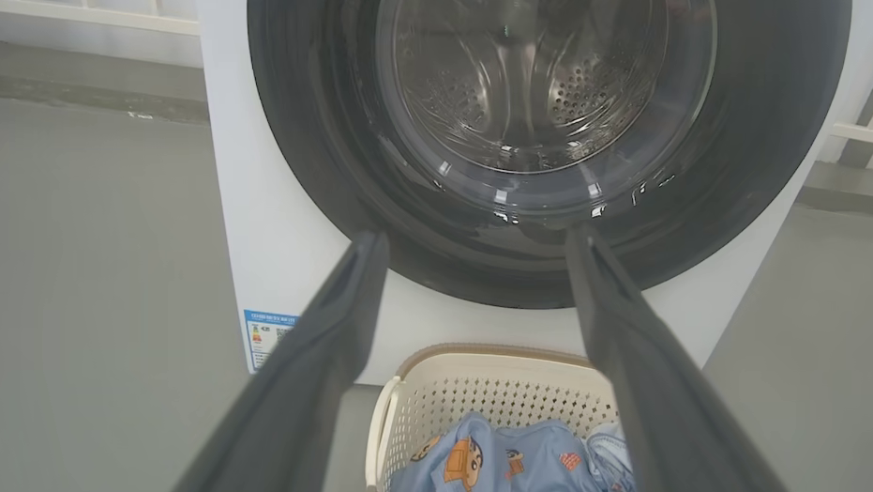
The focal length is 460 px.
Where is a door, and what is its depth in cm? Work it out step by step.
Pixel: (312, 110)
Opposite edges: (253, 69), (840, 69)
Apparent size = 840 − 253 = 587 px
Actual size ≈ 49.2 cm
Depth = focal length × actual size / apparent size = 460 × 49.2 / 587 = 38.6 cm
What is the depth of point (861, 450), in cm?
67.1
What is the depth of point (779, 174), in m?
0.421
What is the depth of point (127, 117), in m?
1.247
